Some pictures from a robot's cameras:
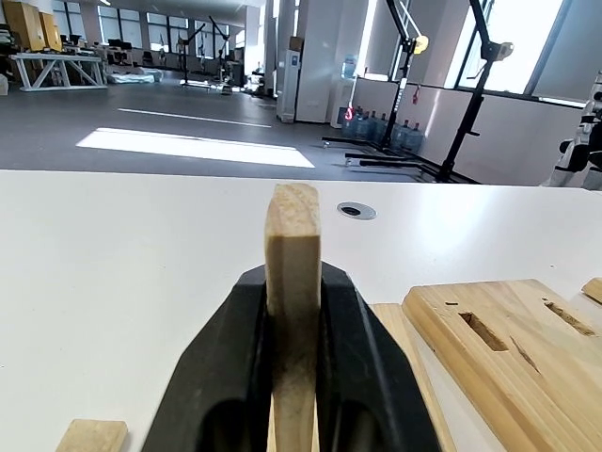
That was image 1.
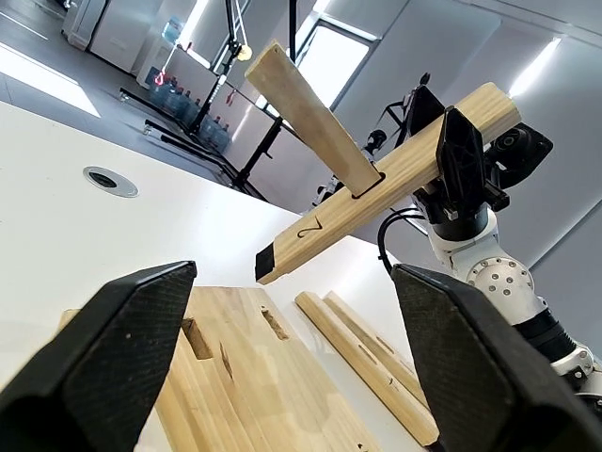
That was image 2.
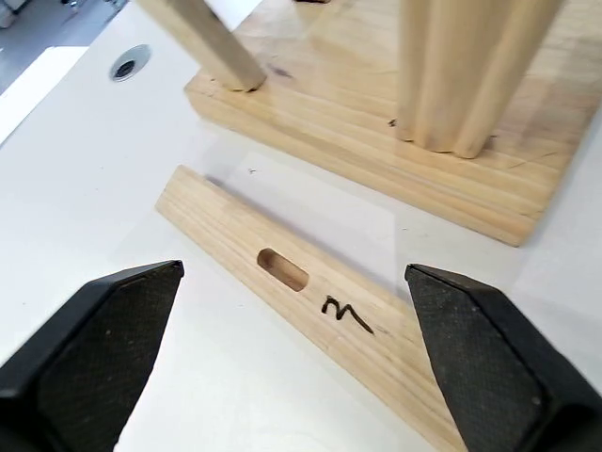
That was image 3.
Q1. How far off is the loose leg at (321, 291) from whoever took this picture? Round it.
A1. Around 13 cm.

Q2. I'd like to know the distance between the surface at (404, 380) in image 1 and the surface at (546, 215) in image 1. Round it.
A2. They're about 63 cm apart.

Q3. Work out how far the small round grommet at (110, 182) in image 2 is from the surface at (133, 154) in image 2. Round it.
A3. 14 cm

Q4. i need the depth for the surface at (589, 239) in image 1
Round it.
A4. Somewhere near 44 cm.

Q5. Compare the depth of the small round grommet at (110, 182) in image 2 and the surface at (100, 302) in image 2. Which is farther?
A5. The small round grommet at (110, 182) in image 2 is further.

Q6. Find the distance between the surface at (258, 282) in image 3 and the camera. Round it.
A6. I'd say 14 cm.

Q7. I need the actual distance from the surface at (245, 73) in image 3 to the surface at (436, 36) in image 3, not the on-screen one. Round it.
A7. They're about 13 cm apart.

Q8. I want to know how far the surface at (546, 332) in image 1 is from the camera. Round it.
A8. Close to 21 cm.

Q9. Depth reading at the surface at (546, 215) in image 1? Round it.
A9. Close to 52 cm.

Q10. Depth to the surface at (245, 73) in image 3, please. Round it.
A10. 19 cm or so.

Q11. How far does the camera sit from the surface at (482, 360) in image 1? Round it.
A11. I'd estimate 18 cm.

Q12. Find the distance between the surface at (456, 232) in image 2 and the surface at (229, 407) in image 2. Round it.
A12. Around 24 cm.

